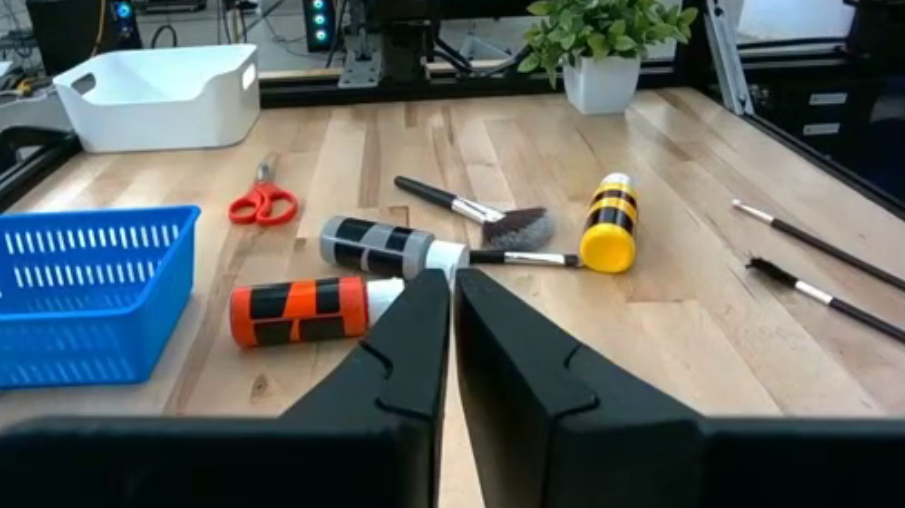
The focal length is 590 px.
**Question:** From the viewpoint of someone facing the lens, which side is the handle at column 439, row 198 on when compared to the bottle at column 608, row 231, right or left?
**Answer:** right

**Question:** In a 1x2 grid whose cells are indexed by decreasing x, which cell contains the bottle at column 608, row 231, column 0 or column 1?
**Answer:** column 0

